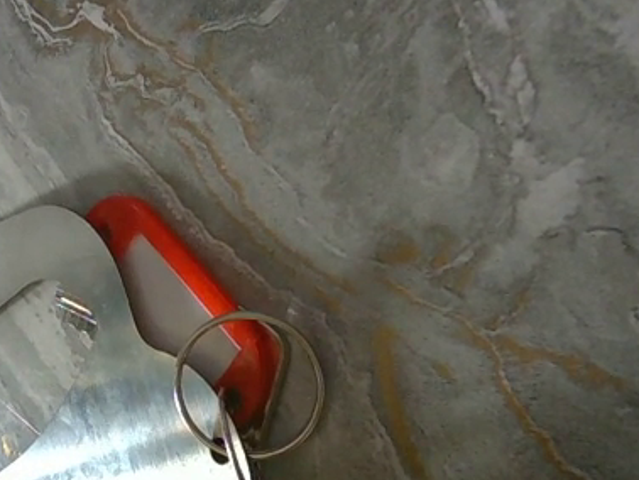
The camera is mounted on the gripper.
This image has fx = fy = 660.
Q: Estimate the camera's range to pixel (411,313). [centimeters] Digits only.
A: 9.1
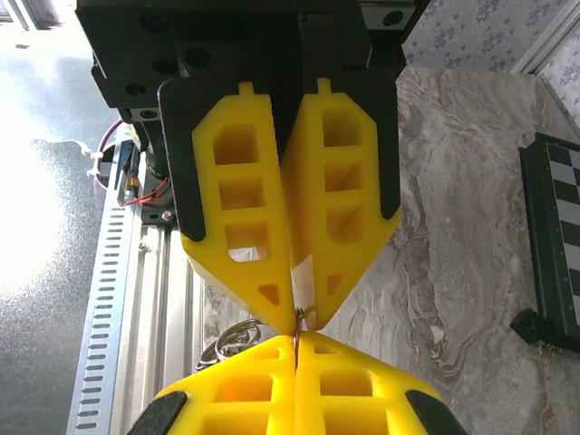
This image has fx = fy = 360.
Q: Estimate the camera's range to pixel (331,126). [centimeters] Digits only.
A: 9.7
